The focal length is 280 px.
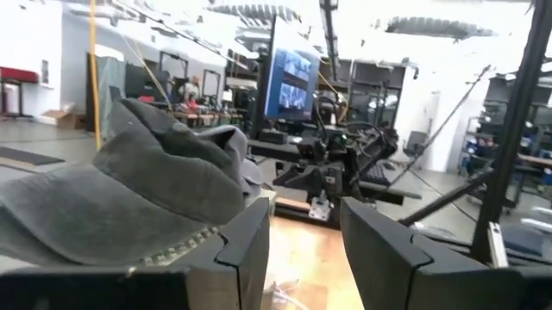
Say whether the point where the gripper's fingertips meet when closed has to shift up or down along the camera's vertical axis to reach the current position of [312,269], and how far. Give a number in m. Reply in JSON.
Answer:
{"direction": "down", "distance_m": 0.203}

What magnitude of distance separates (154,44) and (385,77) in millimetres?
4364

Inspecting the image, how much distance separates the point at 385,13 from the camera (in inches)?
170.39

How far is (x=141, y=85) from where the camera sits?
487.5cm

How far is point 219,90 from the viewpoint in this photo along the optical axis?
5502mm

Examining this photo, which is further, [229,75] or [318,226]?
[229,75]

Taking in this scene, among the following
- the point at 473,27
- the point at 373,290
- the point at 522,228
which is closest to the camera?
the point at 373,290

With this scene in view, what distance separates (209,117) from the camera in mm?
5434

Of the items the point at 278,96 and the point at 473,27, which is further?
the point at 473,27

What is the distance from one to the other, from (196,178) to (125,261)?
0.307 ft

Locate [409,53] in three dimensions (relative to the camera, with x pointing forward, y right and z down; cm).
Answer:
(484.3, 228.9, -182.2)

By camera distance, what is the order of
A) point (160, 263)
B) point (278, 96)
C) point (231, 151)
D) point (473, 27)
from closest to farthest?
1. point (160, 263)
2. point (231, 151)
3. point (278, 96)
4. point (473, 27)

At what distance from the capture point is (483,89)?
487.3 centimetres

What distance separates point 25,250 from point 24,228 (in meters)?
0.016

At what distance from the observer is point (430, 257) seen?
62 mm

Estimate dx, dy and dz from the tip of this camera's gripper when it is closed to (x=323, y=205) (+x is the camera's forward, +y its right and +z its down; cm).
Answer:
(78.3, 13.5, 13.3)

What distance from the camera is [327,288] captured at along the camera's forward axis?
1.638 ft

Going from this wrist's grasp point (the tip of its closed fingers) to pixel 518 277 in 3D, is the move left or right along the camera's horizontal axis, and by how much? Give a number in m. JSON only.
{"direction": "right", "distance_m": 0.021}

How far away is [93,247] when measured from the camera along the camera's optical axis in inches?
7.90

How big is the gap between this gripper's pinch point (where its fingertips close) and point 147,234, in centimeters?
18.6

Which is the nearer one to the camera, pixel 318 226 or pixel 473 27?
pixel 318 226

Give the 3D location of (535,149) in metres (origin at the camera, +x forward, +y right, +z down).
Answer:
(4.852, 4.517, -0.149)

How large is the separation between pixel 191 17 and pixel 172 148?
576.8 centimetres

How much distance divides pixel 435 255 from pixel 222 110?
5.641 metres

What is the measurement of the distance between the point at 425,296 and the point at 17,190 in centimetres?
26.4

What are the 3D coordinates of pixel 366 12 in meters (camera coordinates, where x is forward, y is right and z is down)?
(4.409, 1.411, -2.318)

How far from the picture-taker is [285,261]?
566 millimetres
